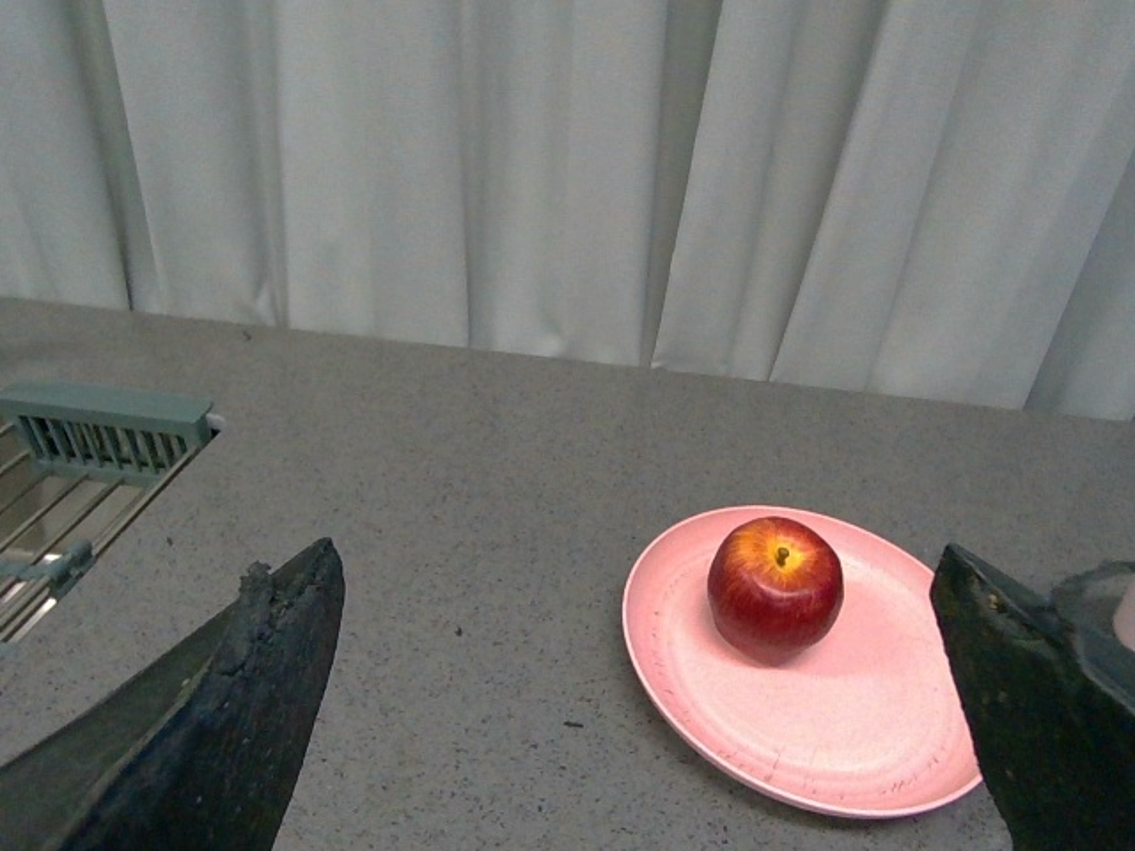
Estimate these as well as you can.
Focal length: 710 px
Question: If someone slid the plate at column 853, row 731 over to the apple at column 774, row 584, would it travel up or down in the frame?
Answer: up

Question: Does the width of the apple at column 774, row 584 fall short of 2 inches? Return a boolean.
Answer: false

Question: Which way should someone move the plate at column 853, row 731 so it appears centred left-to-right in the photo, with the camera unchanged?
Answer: left

